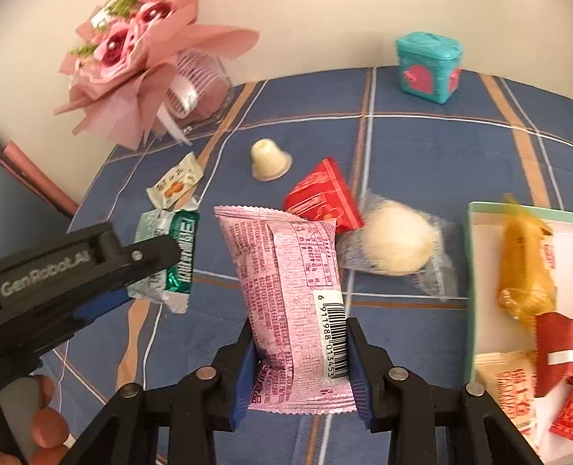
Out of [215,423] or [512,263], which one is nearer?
[215,423]

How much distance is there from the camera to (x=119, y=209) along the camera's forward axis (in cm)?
39.5

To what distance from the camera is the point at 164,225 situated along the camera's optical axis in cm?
14.8

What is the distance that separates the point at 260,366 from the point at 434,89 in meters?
0.364

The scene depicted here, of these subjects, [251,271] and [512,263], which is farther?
[512,263]

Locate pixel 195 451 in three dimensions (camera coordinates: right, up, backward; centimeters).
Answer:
(-2.2, -5.0, -4.2)

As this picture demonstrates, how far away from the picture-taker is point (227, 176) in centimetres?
32.6

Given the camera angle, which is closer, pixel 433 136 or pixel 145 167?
pixel 433 136

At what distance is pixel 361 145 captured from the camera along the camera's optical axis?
27.8cm

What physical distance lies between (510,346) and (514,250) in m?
0.075

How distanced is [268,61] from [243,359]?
490 mm

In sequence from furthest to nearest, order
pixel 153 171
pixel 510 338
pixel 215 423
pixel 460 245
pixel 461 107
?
pixel 153 171 → pixel 461 107 → pixel 460 245 → pixel 510 338 → pixel 215 423

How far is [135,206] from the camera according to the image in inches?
14.78

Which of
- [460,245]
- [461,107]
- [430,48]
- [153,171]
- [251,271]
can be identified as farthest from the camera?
[153,171]

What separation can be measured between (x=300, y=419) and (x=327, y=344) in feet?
0.394

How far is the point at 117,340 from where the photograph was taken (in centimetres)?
25.6

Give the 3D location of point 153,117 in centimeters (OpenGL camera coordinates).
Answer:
(-17.3, 15.2, -28.7)

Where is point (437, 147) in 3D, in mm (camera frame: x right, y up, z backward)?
(163, 96, -245)

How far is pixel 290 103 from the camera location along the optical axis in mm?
369

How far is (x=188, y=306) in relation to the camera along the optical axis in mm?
248

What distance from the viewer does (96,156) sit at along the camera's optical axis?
0.698m

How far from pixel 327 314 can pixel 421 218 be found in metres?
0.121

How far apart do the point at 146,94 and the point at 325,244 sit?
13.00 inches
